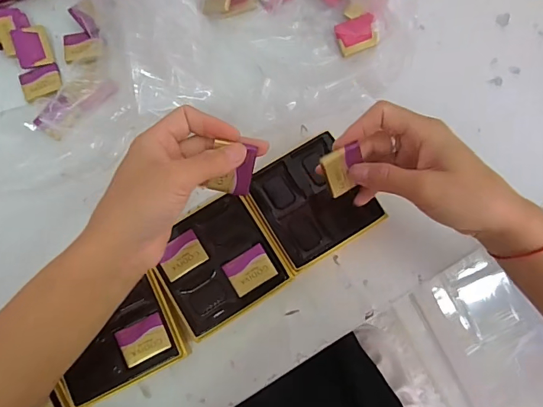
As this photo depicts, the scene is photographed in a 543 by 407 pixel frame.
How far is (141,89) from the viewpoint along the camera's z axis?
351mm

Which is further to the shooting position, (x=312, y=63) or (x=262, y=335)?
(x=312, y=63)

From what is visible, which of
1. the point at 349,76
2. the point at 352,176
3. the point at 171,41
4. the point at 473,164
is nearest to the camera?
the point at 473,164

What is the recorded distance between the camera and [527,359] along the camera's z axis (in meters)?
0.72

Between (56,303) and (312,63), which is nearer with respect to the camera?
(56,303)

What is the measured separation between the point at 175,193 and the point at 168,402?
0.21 meters

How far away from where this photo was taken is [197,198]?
1.304 feet

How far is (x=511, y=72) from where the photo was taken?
419mm

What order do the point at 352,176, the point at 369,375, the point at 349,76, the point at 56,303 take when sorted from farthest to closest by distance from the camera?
the point at 369,375, the point at 349,76, the point at 352,176, the point at 56,303

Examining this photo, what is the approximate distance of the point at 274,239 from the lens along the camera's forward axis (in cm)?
35.7

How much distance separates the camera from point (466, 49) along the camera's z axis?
1.395 ft

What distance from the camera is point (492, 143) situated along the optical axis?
1.328ft

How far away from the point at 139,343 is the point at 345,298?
0.18m

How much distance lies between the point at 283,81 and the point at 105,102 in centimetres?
18.1

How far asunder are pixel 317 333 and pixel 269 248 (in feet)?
0.29

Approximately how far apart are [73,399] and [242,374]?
0.449 feet

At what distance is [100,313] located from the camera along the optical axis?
0.26 metres

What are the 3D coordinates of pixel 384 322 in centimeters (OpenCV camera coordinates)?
(21.8, 22.9, 79.9)

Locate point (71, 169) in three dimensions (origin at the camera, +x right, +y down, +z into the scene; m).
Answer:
(-0.195, -0.033, 0.403)

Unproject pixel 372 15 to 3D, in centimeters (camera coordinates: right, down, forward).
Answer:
(10.2, -18.9, 41.5)

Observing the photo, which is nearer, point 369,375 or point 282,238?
point 282,238

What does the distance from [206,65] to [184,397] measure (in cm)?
29.5

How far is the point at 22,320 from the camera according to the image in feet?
0.81
